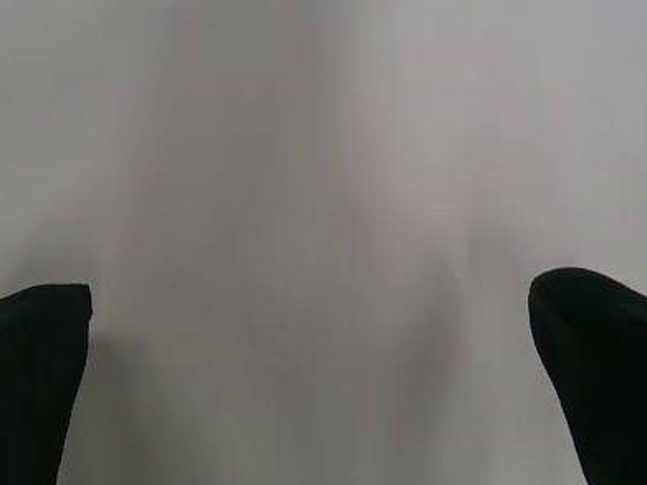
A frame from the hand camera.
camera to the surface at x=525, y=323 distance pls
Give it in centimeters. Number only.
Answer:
11.7
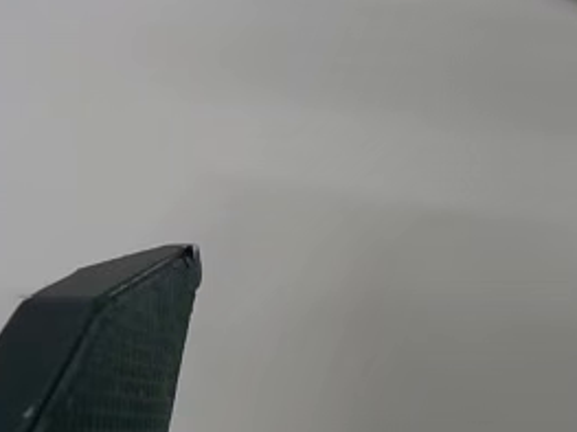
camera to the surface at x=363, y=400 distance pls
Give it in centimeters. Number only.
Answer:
12.2
